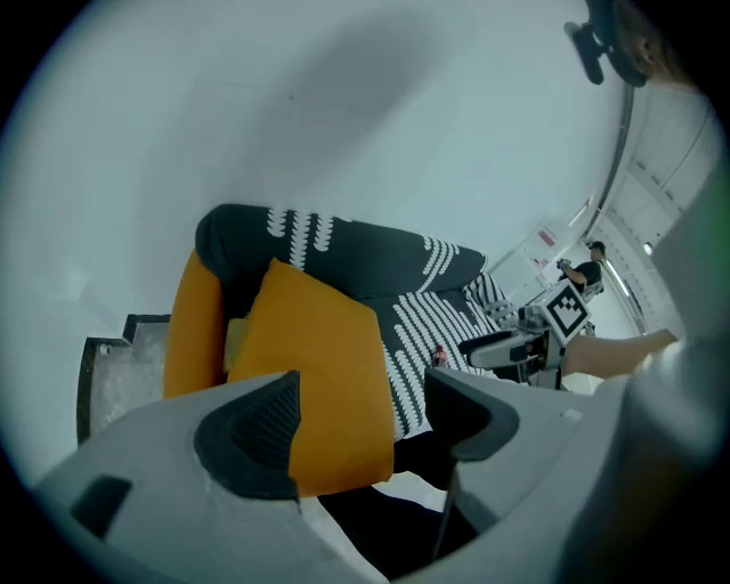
pillow pixel: (319, 365)
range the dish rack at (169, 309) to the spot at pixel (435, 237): No dish rack visible.
